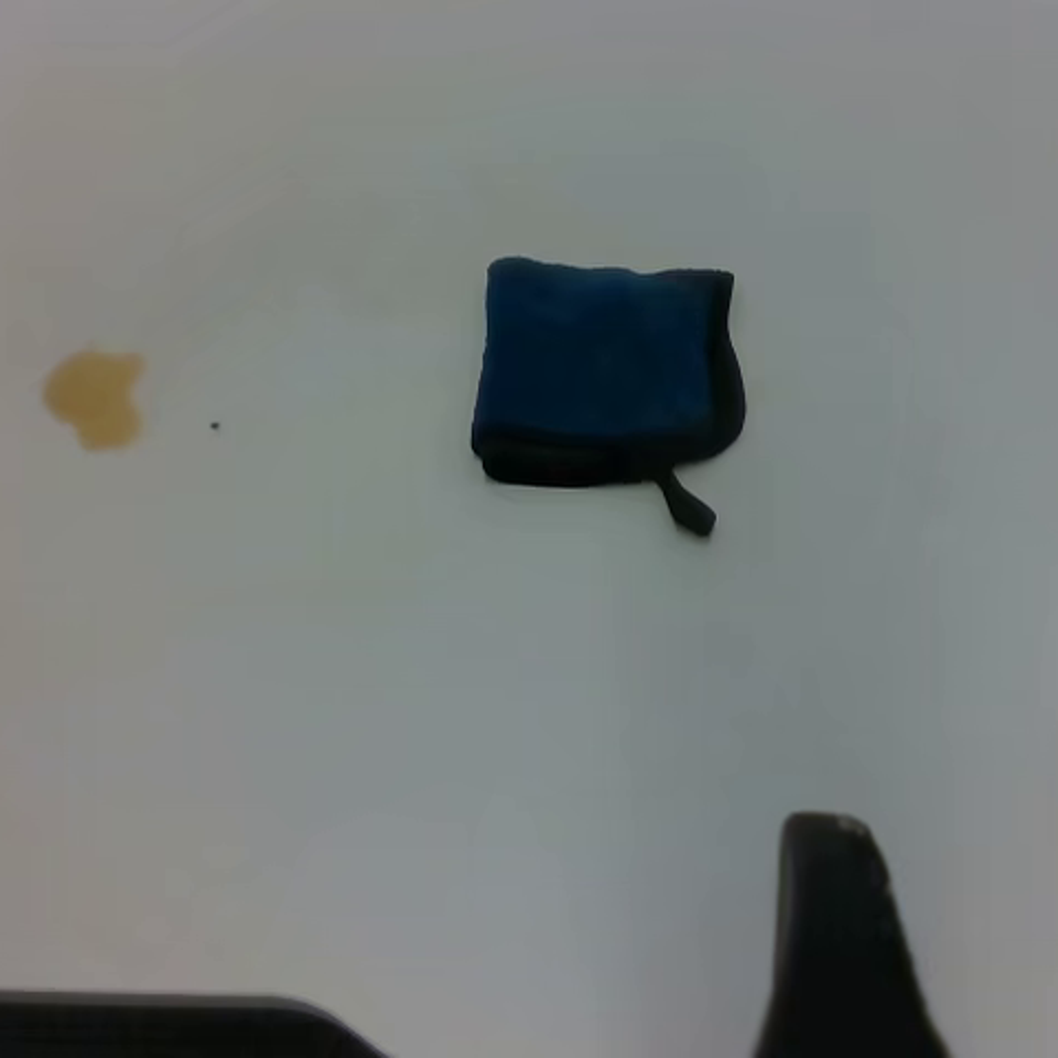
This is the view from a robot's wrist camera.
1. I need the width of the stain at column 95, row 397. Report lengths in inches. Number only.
1.6
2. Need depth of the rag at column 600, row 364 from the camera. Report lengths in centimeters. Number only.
58.6
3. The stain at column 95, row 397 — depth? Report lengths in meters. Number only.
0.598
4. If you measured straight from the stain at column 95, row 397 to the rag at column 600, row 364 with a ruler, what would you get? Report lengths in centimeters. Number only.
22.4
